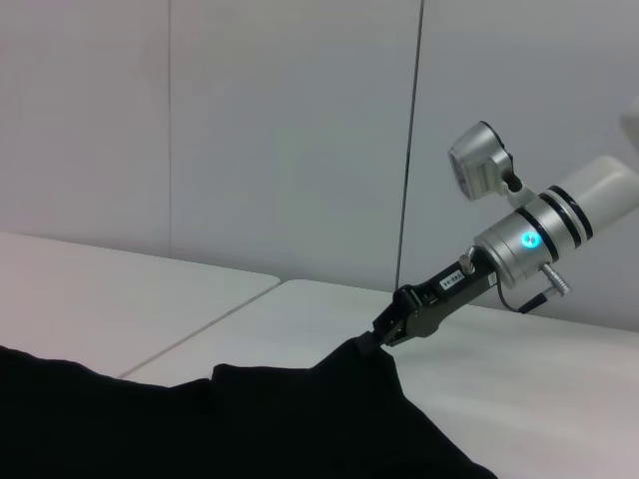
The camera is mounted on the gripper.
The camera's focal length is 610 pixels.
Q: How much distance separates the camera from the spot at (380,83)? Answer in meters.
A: 0.830 m
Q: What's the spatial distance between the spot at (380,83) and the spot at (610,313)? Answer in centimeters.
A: 42.8 cm
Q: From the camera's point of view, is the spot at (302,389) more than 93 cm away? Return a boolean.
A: False
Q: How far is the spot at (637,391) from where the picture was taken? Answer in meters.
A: 0.588 m
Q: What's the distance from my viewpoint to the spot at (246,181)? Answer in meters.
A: 0.923 m
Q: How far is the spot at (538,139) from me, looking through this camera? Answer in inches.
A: 30.8 in
